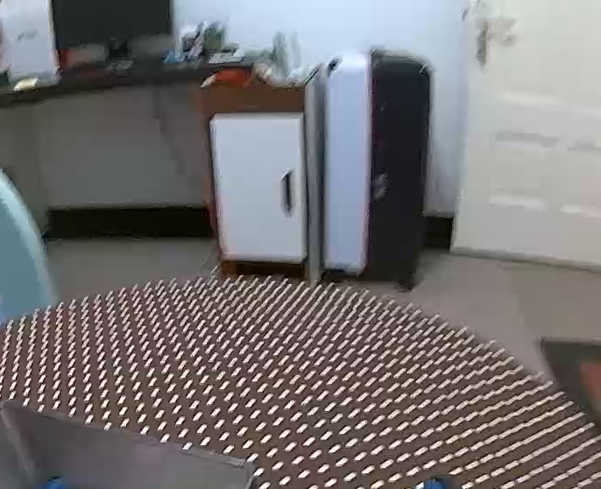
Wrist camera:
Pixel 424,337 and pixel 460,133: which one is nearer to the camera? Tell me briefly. Going with pixel 424,337.
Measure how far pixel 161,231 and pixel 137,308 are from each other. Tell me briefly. My estimate is 201.0 cm.
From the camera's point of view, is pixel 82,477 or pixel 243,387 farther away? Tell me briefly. It would be pixel 243,387.
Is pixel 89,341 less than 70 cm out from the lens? yes
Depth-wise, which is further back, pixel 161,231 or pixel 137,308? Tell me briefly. Pixel 161,231 is further away.
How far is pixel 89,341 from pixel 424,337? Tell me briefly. Around 26.8 cm, point to point.
